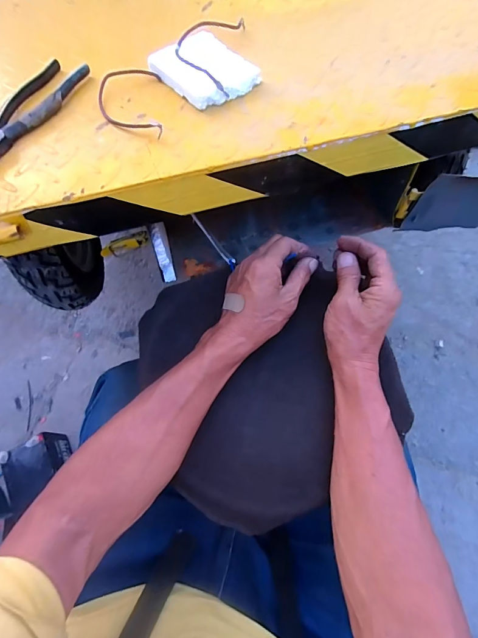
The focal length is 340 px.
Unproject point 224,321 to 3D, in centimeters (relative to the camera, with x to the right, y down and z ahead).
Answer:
(-1.6, 0.3, 38.1)

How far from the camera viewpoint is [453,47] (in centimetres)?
37.7

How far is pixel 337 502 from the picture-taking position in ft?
1.103

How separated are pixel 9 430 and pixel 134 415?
65.3cm

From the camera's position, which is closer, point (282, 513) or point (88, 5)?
point (282, 513)

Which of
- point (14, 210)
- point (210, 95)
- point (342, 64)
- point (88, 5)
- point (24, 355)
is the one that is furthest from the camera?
point (24, 355)

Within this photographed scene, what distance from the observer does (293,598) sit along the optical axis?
43.0 cm

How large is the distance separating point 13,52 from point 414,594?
2.299 feet

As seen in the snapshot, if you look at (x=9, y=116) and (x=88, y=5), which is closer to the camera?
(x=9, y=116)

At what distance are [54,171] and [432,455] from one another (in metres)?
0.858

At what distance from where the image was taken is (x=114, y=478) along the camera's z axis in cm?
31.4

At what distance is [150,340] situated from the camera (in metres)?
0.426

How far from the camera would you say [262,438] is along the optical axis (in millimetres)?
383

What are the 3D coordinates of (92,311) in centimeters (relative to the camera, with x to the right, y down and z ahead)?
(-38.4, -1.8, 89.6)

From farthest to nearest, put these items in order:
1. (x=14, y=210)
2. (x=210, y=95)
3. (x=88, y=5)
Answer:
(x=88, y=5) → (x=210, y=95) → (x=14, y=210)

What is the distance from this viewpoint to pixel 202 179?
12.73 inches

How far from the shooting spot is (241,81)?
1.160 feet

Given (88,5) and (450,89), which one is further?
(88,5)

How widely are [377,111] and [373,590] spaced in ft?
1.439

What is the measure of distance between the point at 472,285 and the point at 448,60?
2.205 feet

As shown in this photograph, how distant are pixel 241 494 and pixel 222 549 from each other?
0.566 ft

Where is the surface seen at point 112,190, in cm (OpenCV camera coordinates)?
(-11.5, -11.6, 31.0)

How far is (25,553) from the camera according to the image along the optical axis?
0.877 feet
